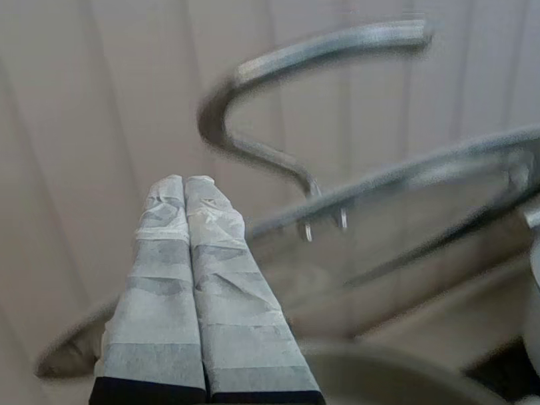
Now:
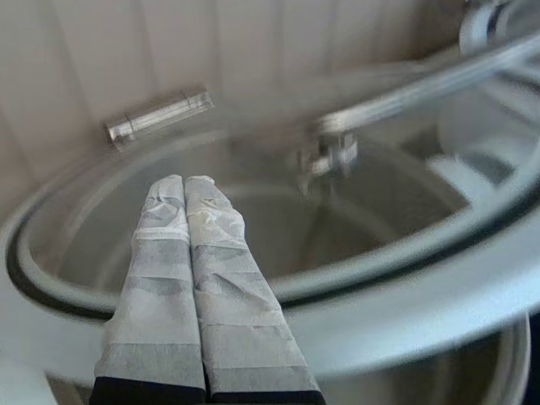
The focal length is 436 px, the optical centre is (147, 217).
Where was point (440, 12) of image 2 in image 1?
[505, 229]
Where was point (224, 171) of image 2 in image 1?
hidden
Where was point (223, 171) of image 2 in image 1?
hidden
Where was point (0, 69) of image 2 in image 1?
[104, 290]
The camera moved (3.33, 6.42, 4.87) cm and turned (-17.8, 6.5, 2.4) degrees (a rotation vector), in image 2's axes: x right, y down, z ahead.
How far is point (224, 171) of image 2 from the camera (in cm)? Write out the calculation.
Match in image 1: hidden, so can't triangulate
Estimated depth ≈ 42.7 cm
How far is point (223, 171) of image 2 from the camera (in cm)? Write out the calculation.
Match in image 1: hidden, so can't triangulate
Estimated depth ≈ 42.7 cm
